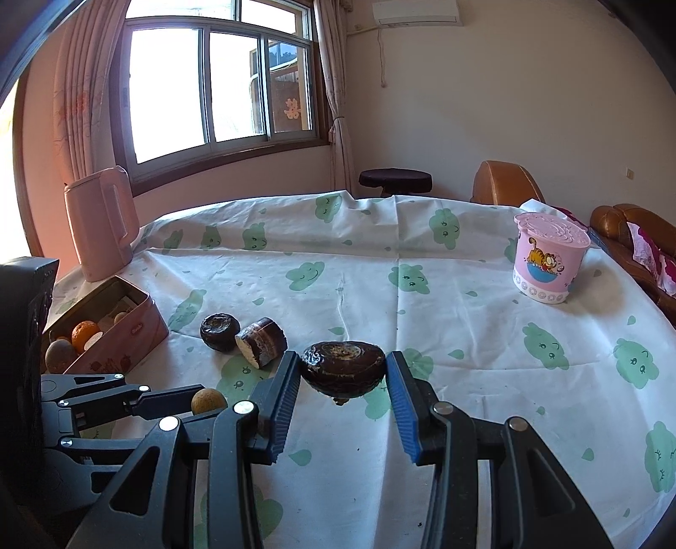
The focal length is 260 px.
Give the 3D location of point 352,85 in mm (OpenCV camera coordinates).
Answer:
(117, -1996, 1941)

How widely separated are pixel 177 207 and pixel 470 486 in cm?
149.3

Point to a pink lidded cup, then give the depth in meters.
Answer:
(549, 258), 0.210 meters

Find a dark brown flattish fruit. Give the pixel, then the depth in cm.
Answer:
[343,373], 11.0 cm

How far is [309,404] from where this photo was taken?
16.7cm

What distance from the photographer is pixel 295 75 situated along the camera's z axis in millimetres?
1646

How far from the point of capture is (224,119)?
1.278 meters

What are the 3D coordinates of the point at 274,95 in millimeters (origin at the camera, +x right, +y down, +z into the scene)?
(-514, -1519, 1547)

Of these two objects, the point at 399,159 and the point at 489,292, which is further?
the point at 399,159

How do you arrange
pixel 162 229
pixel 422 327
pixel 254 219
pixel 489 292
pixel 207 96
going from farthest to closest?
pixel 207 96 → pixel 162 229 → pixel 254 219 → pixel 489 292 → pixel 422 327

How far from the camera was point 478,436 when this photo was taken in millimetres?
65

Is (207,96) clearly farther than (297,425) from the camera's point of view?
Yes

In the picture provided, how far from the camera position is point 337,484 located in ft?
0.386

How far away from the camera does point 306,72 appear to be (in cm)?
165.0

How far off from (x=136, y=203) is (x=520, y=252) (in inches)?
55.88

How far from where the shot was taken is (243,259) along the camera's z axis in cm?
36.2

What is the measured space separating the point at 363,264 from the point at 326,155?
2.172 meters

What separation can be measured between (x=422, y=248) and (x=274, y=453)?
0.319m

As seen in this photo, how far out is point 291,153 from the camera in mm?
1765

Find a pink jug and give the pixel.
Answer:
(102, 224)
